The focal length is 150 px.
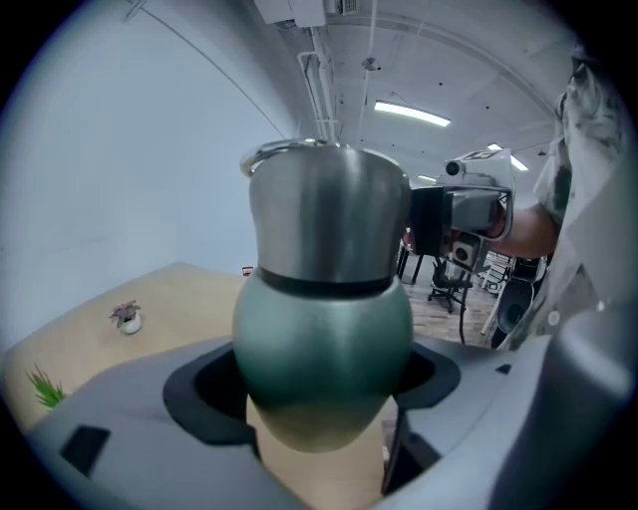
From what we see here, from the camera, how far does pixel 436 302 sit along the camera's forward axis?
2.166 meters

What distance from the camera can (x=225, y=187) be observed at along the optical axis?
1103 mm

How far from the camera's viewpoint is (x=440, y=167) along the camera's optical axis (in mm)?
4465

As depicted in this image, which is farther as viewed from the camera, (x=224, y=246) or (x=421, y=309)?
(x=421, y=309)

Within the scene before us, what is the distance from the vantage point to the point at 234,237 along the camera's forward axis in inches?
52.55

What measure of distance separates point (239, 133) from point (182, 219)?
0.976 meters

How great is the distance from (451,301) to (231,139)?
11.583 ft

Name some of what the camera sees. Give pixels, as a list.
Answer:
- green travel cup [325,319]
- steel lid [327,214]

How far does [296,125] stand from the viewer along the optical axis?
232.4 cm

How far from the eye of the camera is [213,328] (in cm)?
34.7

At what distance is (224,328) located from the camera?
0.357 metres

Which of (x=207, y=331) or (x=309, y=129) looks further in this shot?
(x=309, y=129)

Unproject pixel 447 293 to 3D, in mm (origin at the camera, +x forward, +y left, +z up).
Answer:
(2096, -2216, -632)

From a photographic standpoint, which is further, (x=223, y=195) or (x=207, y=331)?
(x=223, y=195)

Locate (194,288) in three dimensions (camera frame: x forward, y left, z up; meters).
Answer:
(0.513, 0.509, -0.131)

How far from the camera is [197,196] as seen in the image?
2.772ft

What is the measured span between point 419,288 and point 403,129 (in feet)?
14.690

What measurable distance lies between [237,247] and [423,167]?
6827 millimetres
